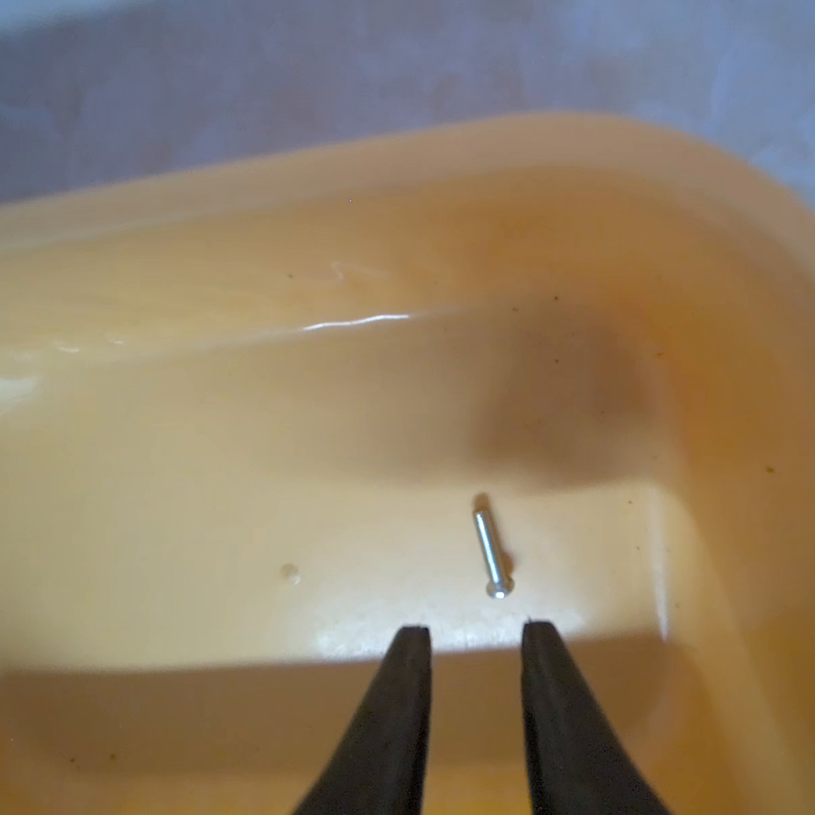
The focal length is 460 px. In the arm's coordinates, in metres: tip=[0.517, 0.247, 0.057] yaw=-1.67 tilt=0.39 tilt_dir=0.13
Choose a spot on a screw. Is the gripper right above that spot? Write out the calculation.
Screw: pixel (499, 587)
Going straight down, the gripper lands at: (482, 581)
Offset right in the picture ≈ 0.004 m
Offset up in the picture ≈ -0.002 m
Picture right, in the arm's axes = (cos(yaw), sin(yaw)) = (cos(-1.67), sin(-1.67)) = (-0.099, -0.995)
Picture up, in the arm's axes = (-sin(yaw), cos(yaw)) = (0.995, -0.099)
Move = offset right × picture right + offset up × picture up = 0.004 × (-0.099, -0.995) + (-0.002) × (0.995, -0.099) = (-0.002, -0.004) m
Target = tip + move = (0.517, 0.247) + (-0.002, -0.004) = (0.515, 0.243) m
Distance to move = √((-0.002)² + (-0.004)²) = 0.004 m
Lined up (within 0.02 m)? 0.004 < 0.02, so yes
